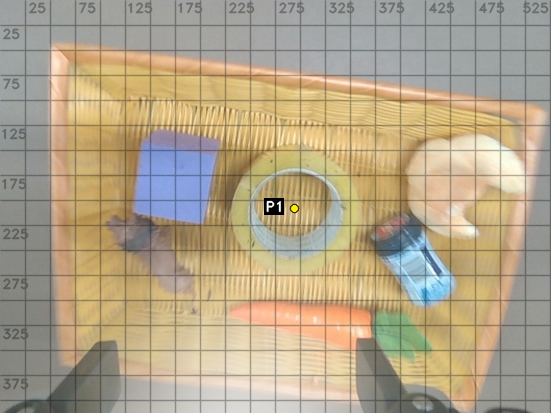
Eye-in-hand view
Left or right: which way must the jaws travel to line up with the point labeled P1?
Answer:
Right
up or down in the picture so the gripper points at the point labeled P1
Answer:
Up
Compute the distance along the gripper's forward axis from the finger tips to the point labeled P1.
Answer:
24.0cm
